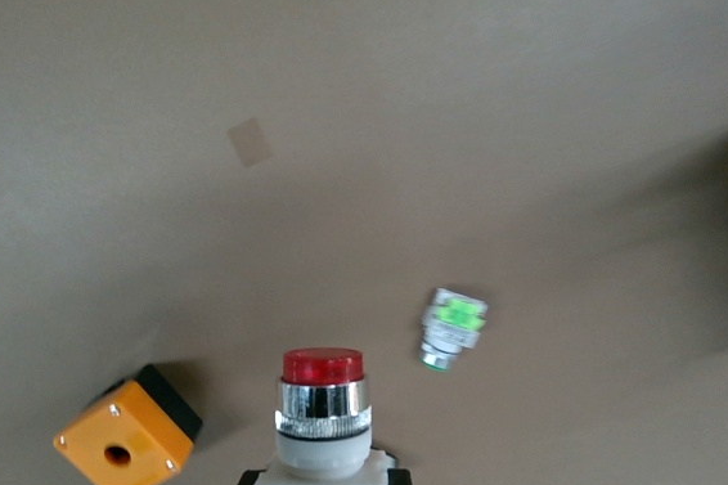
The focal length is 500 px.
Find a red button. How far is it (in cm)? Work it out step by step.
Pixel: (306, 367)
Endpoints: (283, 366), (362, 366)
Size in pixels = 362 - 283 = 79 px
Real size ~ 2.5 cm
Distance from the camera = focal length * real size / size in pixels = 500 * 2.5 / 79 = 15.8 cm
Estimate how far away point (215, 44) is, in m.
0.340
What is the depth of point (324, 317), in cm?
41.6
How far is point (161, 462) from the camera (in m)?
0.397
